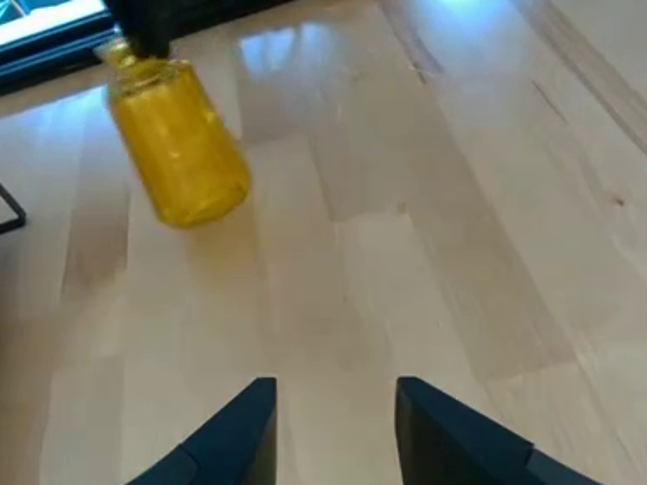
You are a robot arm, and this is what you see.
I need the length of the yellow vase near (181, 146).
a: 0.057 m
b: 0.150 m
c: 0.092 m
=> c
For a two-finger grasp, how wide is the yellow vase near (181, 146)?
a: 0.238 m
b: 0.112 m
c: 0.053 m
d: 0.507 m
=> c
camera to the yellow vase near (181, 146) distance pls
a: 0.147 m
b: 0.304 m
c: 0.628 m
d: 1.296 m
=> b
